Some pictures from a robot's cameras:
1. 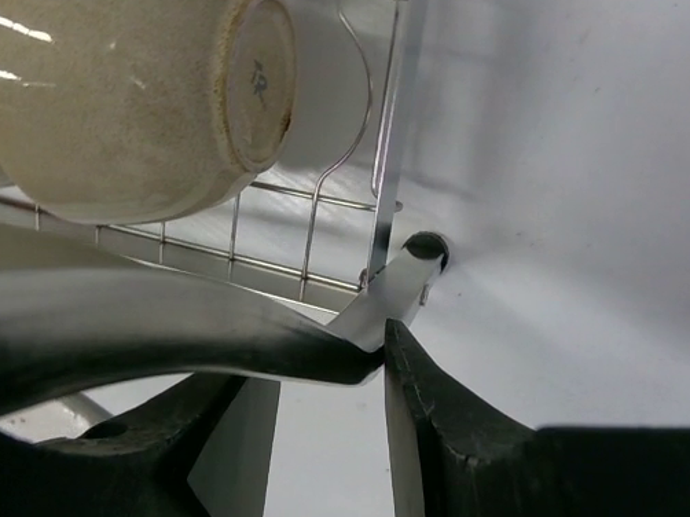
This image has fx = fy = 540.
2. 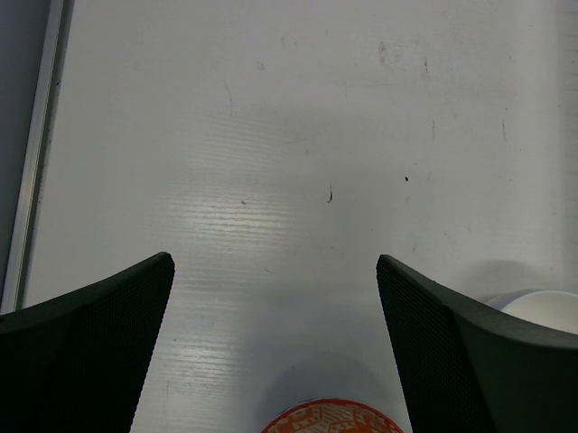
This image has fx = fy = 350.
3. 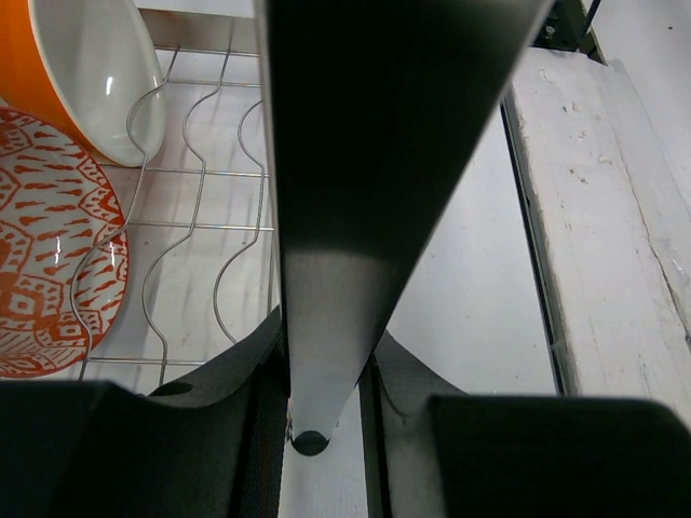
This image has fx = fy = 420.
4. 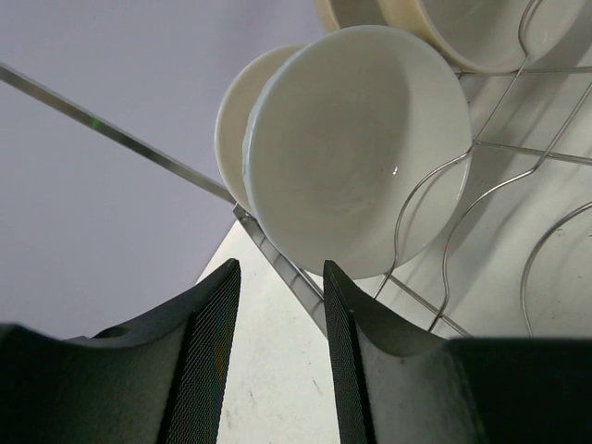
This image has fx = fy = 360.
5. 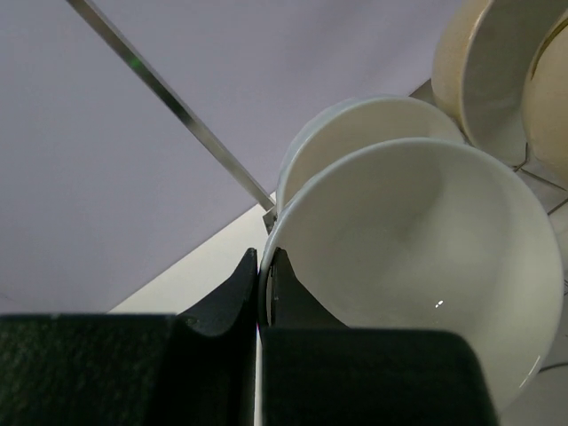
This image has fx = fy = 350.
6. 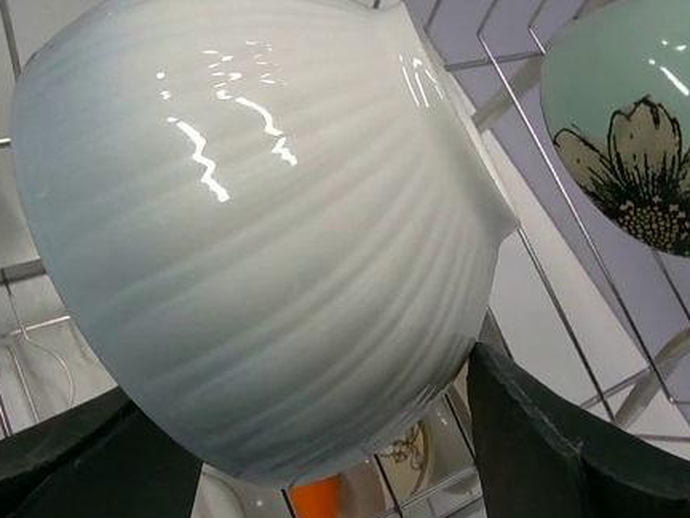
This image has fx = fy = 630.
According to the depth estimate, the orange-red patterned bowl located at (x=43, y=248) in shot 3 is 23.5 centimetres from the camera.
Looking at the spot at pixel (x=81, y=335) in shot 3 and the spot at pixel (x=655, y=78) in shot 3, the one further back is the spot at pixel (x=655, y=78) in shot 3.
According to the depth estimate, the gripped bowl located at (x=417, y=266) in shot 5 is 16.6 centimetres from the camera.
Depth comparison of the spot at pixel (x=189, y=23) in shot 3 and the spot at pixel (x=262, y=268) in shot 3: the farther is the spot at pixel (x=189, y=23) in shot 3.
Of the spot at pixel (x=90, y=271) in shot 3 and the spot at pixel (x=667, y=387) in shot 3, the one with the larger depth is the spot at pixel (x=667, y=387) in shot 3.
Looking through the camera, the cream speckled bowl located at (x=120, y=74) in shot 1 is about 16.5 centimetres away.
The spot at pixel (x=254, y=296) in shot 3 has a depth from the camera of 28.4 centimetres.
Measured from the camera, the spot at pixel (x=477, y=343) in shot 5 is 15.0 centimetres away.
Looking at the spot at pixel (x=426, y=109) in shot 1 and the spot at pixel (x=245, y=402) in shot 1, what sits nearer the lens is the spot at pixel (x=245, y=402) in shot 1.
